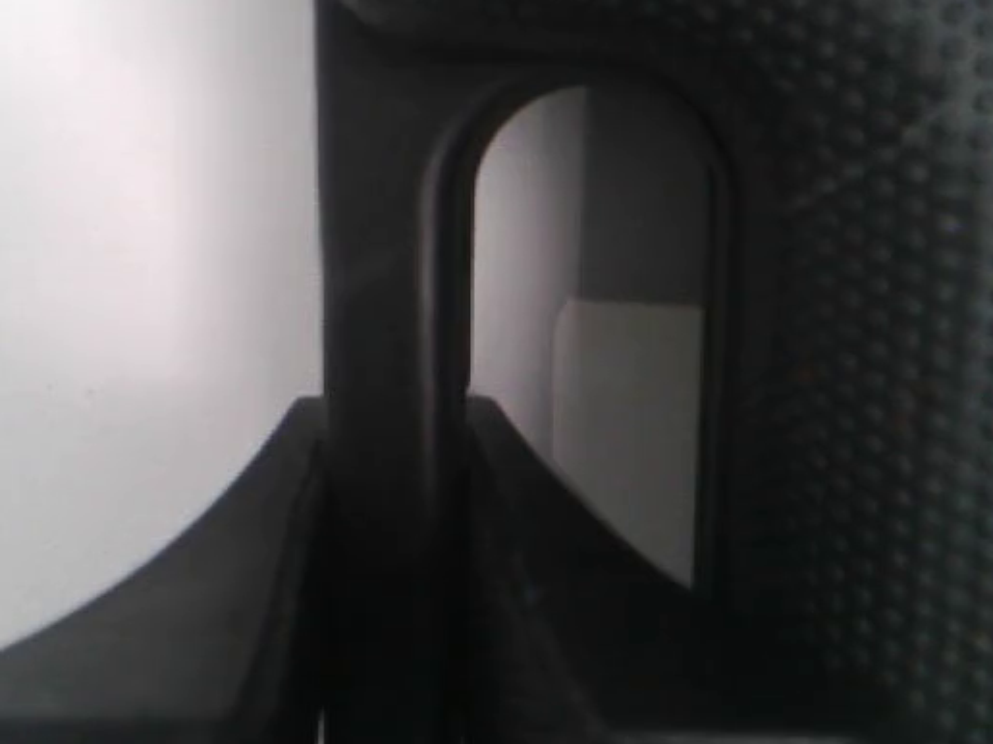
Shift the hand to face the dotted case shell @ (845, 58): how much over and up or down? 1.2 inches to the right / 2.5 inches up.
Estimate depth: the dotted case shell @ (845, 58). 2.7 inches.
